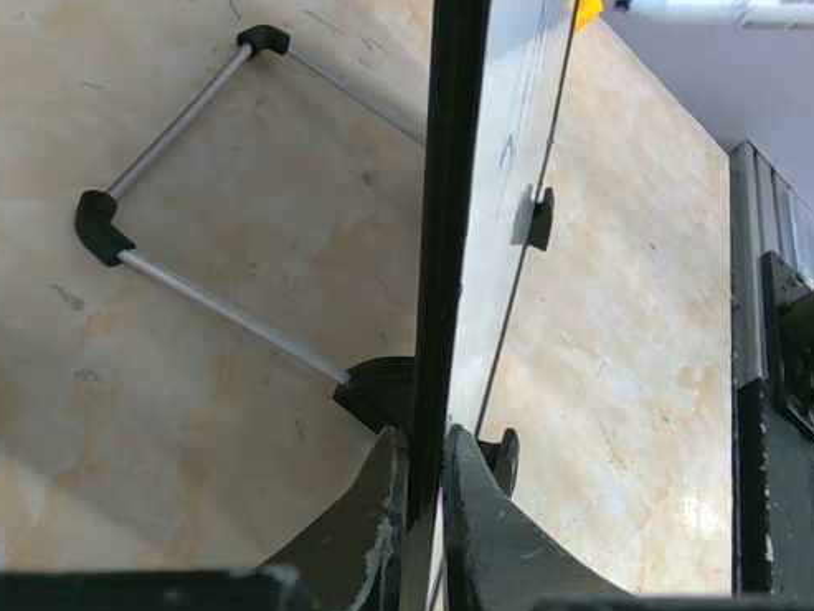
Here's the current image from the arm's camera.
What's the left-right separation from the fingertips to the white marker?

3.5 inches to the right.

From the tips of the fingers, how far forward along the approach axis is the white marker?

3.9 inches in the pointing direction.

